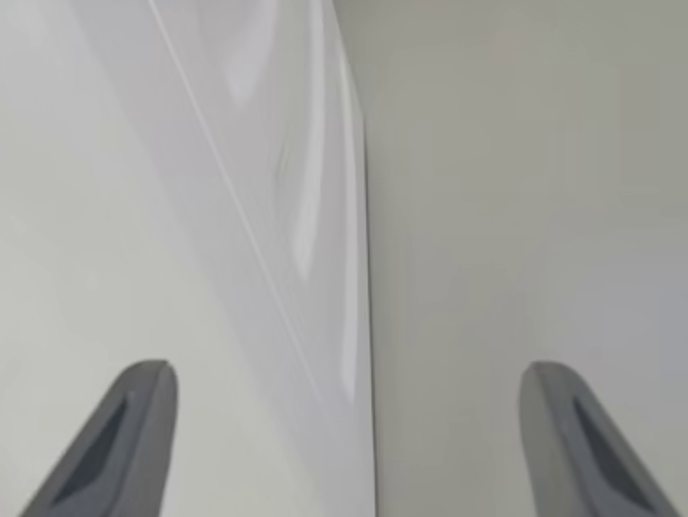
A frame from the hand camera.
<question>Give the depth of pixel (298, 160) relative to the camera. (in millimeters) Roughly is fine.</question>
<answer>384 mm.</answer>
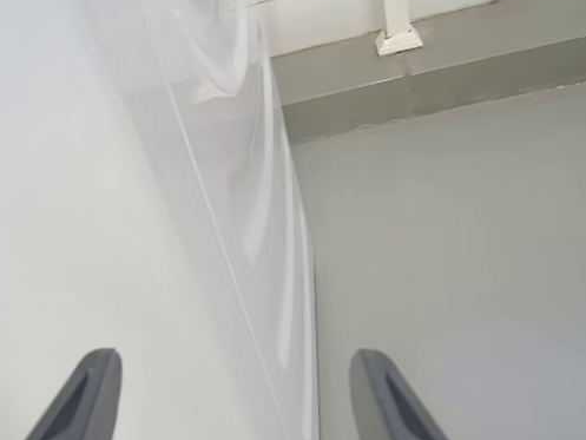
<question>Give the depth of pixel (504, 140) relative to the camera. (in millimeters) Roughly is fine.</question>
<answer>796 mm.</answer>
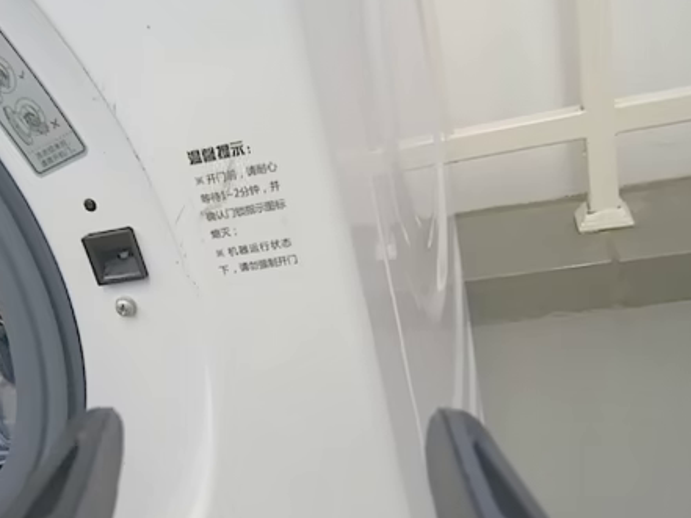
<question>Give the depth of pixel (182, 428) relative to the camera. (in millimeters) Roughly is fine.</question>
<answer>306 mm.</answer>
